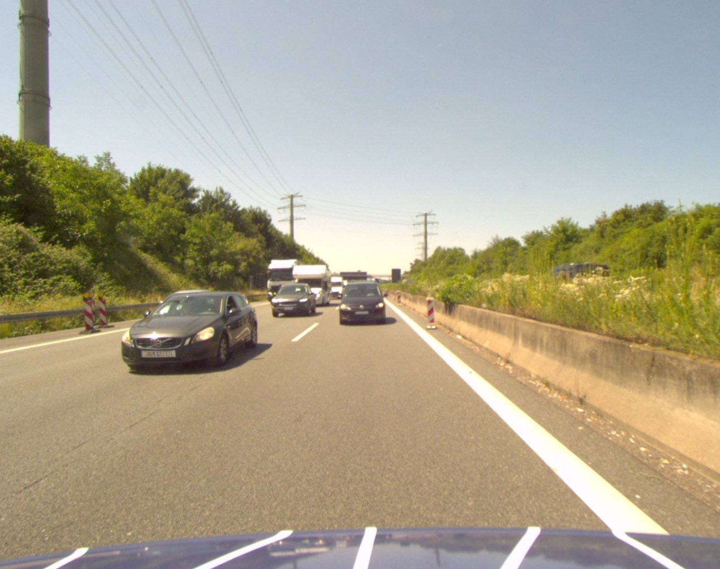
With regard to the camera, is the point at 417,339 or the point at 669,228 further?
the point at 669,228

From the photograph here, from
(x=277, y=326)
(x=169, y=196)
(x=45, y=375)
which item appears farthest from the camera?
(x=169, y=196)

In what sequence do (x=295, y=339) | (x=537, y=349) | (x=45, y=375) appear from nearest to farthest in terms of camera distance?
(x=537, y=349), (x=45, y=375), (x=295, y=339)

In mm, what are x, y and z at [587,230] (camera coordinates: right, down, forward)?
(37138, -8696, 77470)

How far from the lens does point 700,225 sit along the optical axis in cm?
3950

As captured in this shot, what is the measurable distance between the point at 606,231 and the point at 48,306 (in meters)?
56.6

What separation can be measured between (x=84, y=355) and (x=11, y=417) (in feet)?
20.9

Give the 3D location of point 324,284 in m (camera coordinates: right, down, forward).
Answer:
(-2.51, 0.02, 35.58)

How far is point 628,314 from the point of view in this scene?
6.08 metres

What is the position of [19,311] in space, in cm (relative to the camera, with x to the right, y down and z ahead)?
(-1346, 109, 1951)

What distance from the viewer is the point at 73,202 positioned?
111 ft

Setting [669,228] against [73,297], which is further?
[669,228]

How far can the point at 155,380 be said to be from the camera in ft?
28.9

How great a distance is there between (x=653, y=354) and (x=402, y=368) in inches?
199

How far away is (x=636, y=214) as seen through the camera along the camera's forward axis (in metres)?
53.4

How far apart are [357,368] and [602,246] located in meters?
55.9

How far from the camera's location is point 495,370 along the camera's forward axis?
868cm

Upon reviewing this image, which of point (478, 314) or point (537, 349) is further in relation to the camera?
point (478, 314)

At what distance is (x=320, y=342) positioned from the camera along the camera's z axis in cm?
1368

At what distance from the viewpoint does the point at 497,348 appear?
9582 millimetres

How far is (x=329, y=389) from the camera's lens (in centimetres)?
758

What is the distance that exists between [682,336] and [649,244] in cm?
4688

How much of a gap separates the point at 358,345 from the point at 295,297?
455 inches
